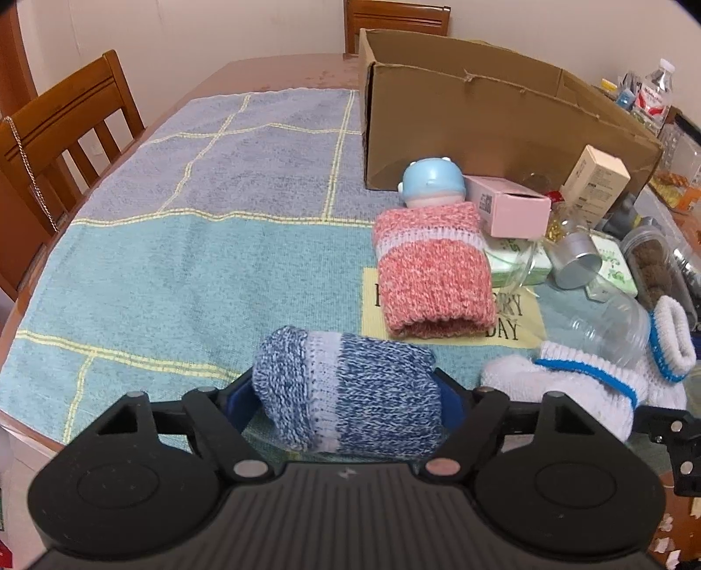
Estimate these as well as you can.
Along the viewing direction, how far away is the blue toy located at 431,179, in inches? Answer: The depth is 8in.
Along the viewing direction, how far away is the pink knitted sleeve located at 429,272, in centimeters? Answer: 16cm from the camera.
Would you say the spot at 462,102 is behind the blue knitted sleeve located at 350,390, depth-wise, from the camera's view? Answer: Yes
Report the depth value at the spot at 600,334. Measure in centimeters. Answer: I'd say 17cm.
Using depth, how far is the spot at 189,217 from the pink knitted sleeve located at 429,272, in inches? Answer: Around 7in.
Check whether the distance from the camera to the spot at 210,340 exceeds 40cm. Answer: No
